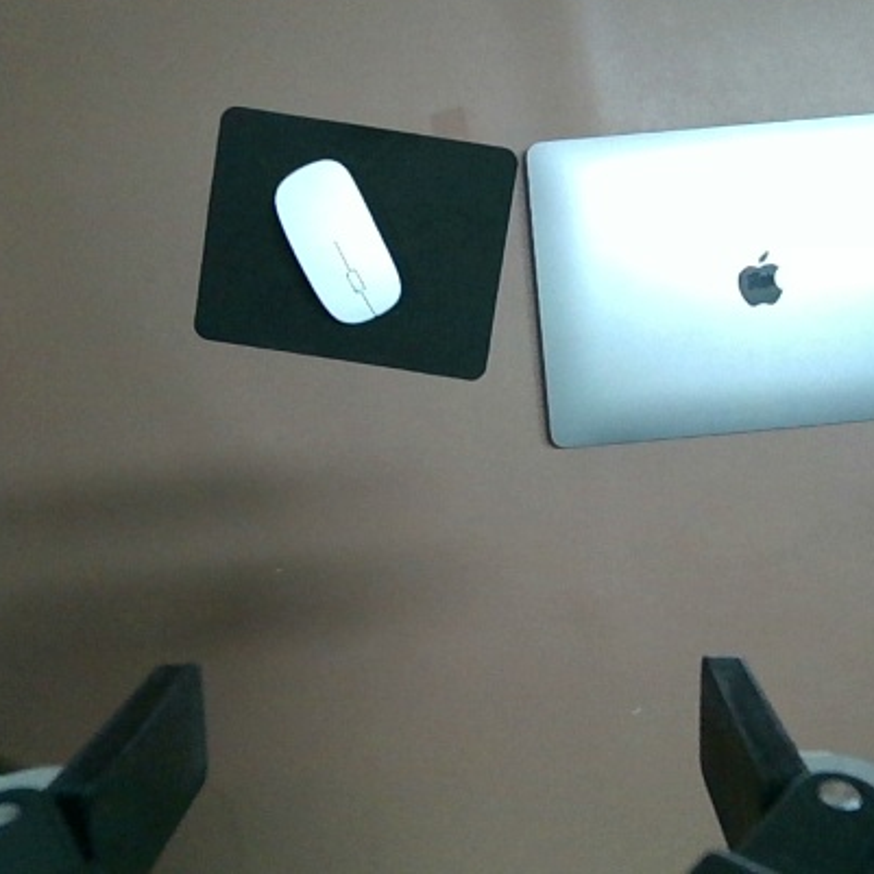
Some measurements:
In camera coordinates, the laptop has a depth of 58.5 centimetres.
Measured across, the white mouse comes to 5.5 centimetres.
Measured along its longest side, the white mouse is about 11.1 centimetres.
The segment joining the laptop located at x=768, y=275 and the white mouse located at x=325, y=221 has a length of 30.4 centimetres.
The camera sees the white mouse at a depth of 56.4 centimetres.
